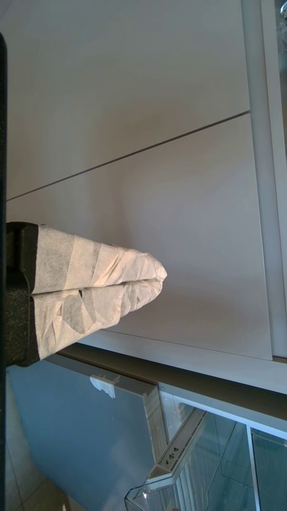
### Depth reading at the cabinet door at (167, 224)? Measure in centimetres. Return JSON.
{"estimate_cm": 55.6}

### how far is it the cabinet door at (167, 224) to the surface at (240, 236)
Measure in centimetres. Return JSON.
{"estimate_cm": 15.7}

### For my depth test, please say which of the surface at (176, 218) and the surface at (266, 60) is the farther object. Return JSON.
{"estimate": "surface at (176, 218)"}

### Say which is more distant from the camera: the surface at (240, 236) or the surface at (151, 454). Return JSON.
{"estimate": "surface at (151, 454)"}

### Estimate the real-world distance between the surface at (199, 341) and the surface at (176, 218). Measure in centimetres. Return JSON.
{"estimate_cm": 26.0}

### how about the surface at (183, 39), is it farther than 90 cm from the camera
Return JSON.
{"estimate": false}

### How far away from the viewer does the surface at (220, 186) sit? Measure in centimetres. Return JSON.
{"estimate_cm": 47.0}

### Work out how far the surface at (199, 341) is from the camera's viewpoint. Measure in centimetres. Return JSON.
{"estimate_cm": 54.5}

